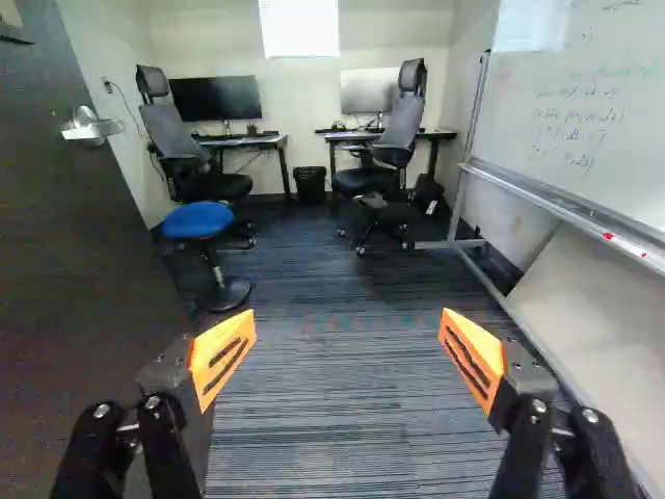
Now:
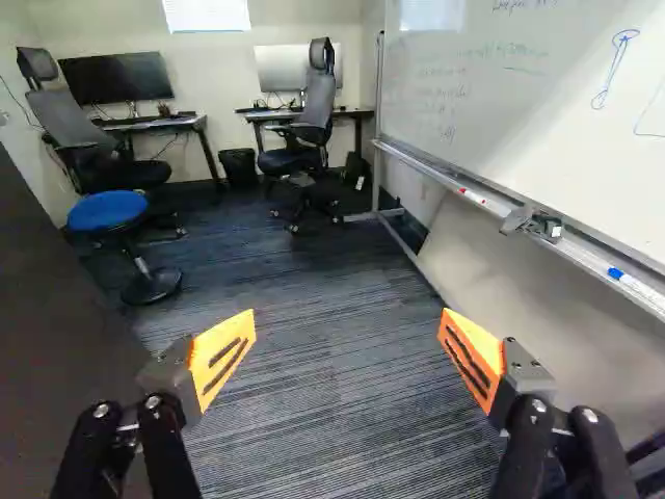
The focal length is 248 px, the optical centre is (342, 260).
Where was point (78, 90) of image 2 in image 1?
[182, 108]
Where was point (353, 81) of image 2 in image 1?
[434, 103]
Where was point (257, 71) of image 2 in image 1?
[339, 94]
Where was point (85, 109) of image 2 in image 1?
[187, 125]
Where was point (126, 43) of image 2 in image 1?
[227, 67]
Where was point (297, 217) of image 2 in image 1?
[364, 239]
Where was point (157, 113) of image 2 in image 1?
[246, 132]
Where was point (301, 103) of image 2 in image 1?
[378, 124]
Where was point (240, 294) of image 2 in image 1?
[303, 315]
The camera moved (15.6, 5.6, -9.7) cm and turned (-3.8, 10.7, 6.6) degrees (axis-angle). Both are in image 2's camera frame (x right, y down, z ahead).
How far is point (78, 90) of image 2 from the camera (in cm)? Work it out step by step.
Match in image 1: (182, 108)
Lens distortion: too large to triangulate
Estimated depth ≈ 201.9 cm
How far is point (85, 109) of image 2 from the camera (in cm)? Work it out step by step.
Match in image 1: (187, 125)
Lens distortion: too large to triangulate
Estimated depth ≈ 227.0 cm
